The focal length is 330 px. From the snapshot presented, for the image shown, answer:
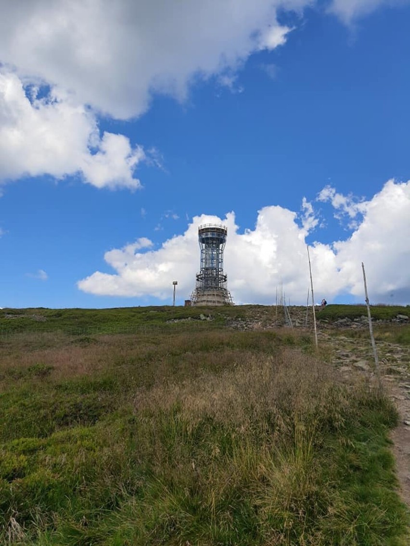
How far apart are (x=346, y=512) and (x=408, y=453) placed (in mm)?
2574

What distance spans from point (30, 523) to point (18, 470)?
1.41 metres

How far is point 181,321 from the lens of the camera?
39.7 m

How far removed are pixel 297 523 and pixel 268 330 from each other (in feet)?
74.9

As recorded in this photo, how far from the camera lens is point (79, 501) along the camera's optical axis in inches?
199

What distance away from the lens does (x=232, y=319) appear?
128 ft

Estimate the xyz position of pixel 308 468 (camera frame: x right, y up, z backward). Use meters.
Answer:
(1.53, -2.90, -4.87)

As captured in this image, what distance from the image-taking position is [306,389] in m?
7.49

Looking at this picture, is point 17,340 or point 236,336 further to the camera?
point 17,340

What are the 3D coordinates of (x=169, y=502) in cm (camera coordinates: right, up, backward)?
(-48, -307, -441)

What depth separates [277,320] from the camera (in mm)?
37656

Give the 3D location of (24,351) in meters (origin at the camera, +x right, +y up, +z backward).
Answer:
(-11.62, -5.03, -21.16)

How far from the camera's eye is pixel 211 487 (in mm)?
4496

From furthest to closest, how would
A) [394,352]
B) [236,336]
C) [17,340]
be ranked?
[17,340]
[236,336]
[394,352]

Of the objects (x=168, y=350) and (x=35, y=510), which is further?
(x=168, y=350)

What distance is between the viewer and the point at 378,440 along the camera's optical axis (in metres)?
6.19

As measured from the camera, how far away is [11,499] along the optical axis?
512 centimetres

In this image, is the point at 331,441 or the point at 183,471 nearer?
the point at 183,471

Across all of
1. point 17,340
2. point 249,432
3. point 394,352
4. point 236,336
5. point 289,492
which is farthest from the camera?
point 17,340

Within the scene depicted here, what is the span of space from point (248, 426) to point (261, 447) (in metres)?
0.76

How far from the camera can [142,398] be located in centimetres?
921

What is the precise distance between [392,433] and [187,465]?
14.5ft

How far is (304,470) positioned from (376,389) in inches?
167
